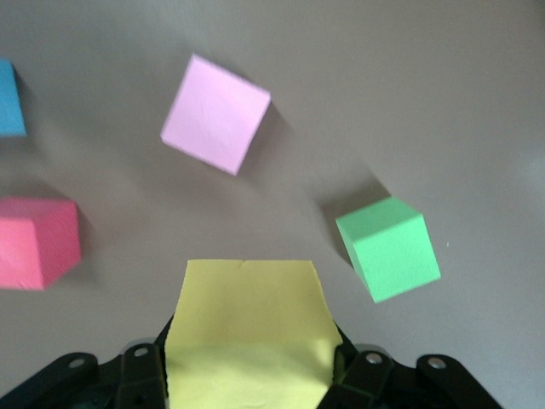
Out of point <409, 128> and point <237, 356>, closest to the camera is point <237, 356>.
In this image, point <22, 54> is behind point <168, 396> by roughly 17.7 centimetres.
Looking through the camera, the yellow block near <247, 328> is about 12.2 centimetres away.
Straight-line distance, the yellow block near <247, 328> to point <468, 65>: 29.9 centimetres.
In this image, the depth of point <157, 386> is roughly 8.9 centimetres.
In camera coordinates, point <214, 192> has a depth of 31.2 centimetres.
